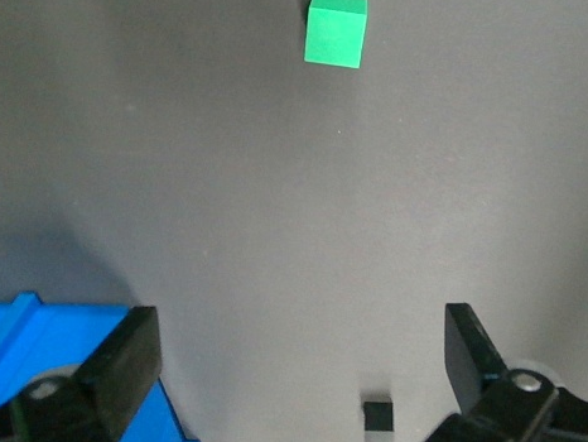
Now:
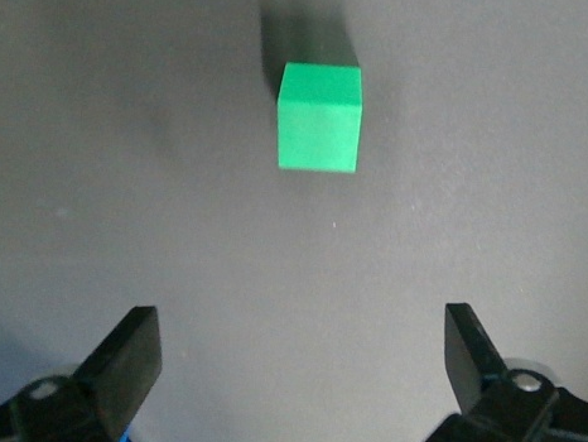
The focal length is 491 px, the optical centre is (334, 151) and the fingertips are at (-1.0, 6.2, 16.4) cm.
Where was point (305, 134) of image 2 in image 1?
[325, 39]
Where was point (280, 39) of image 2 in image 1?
out of view
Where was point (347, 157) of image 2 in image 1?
[354, 57]
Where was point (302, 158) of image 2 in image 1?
[321, 55]
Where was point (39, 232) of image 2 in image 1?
[109, 125]
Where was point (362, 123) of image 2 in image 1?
[366, 37]
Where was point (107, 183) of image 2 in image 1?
[171, 83]
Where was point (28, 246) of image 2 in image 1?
[97, 137]
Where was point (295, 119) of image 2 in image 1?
[319, 26]
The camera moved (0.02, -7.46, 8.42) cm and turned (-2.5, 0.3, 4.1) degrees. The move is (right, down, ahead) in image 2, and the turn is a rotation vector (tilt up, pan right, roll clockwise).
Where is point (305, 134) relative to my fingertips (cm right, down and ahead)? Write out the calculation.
Match in image 1: (325, 39)
Lens distortion: small
Corrected for the turn = (325, 39) rotated by (2.5, -0.3, -4.1) degrees = (313, 17)
Disparity in y = 17 - 134 = -117 px
Pixels from centre = 17 - 151 = -134 px
Depth = (focal length * move down - pixels from centre * move ahead) / disparity = (491 * (-7.46) - (-134) * 8.42) / (-117) = (-3662.86 - (-1128.28)) / (-117) = -2534.58 / (-117) = 21.7 cm
Right of the camera = (x - centre x) * depth / focal length = (305 - 334) * 21.7 / 491 = -1.3 cm
Down from the camera = (y - centre y) * depth / focal length = (134 - 151) * 21.7 / 491 = -0.8 cm
Offset = (right, down, depth) - fingertips = (-1.3, -0.8, 21.7) - (-1.0, 6.2, 16.4) = (-0.3, -7.0, 5.3) cm
Between the fingers? no
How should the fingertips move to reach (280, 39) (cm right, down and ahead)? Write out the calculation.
Match in image 1: out of view, so can't triangulate
Depth by eye ≈ 21.7 cm
Right of the camera = (x - centre x) * depth / focal length = (280 - 334) * 21.7 / 491 = -2.4 cm
Down from the camera = (y - centre y) * depth / focal length = (39 - 151) * 21.7 / 491 = -4.9 cm
Offset = (right, down, depth) - fingertips = (-2.4, -4.9, 21.7) - (-1.0, 6.2, 16.4) = (-1.4, -11.1, 5.3) cm
Between the fingers? no
